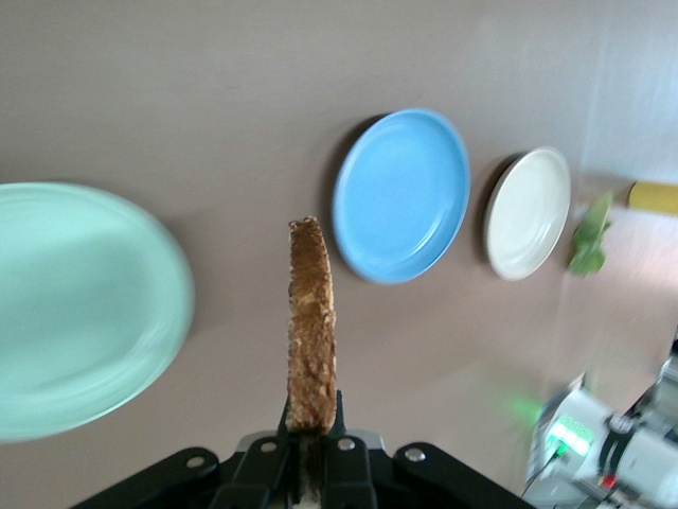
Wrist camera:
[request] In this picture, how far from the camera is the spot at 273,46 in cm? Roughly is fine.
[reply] 37 cm
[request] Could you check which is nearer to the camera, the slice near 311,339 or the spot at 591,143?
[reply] the slice near 311,339
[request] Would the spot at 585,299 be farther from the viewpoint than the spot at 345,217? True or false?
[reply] true
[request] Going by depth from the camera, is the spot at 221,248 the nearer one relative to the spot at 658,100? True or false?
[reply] true
